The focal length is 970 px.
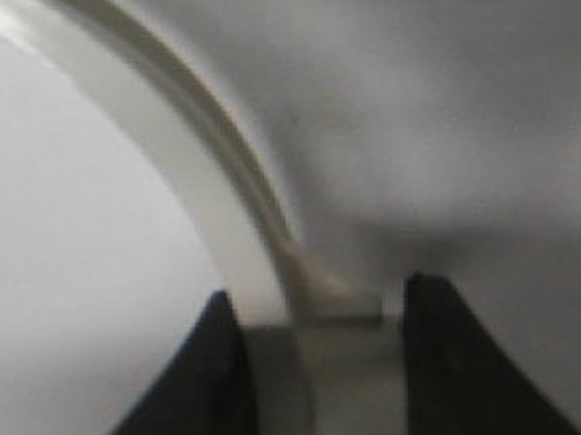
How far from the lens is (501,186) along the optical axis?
5.29 inches

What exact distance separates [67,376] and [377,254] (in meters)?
0.049

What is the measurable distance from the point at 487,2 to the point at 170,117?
0.049 m

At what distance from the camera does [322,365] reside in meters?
0.115

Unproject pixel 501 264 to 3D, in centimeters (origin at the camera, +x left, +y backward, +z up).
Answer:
(-3.0, -13.7, -0.7)

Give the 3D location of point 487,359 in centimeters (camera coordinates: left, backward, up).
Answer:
(-1.9, -9.5, -1.3)

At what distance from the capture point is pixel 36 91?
0.138 metres

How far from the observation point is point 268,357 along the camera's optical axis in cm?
9.8

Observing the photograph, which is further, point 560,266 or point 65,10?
point 560,266

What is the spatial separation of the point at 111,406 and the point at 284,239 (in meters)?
0.048

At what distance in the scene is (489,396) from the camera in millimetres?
88

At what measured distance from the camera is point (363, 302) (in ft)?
0.387

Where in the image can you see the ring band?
[54, 2]

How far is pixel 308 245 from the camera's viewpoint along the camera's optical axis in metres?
0.139

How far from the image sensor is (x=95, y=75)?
10.6 cm

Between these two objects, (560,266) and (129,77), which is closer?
(129,77)

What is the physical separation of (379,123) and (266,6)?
22 mm

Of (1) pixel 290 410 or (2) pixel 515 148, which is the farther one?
(2) pixel 515 148
